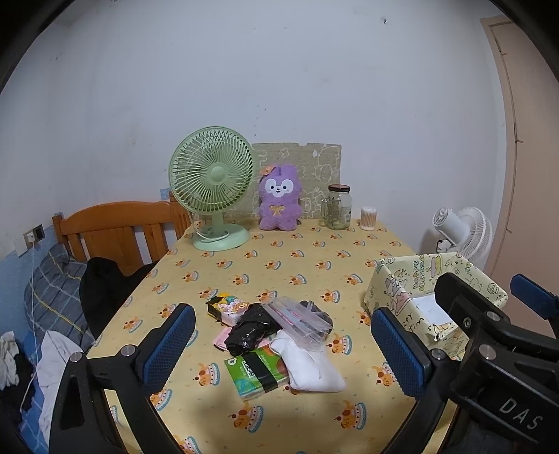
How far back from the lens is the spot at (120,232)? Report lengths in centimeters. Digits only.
76.8
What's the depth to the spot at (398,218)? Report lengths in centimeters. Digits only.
80.9
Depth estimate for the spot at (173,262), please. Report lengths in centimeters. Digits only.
51.5
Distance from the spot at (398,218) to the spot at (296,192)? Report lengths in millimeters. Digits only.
468
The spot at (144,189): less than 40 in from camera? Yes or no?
yes
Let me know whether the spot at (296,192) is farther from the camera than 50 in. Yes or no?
no
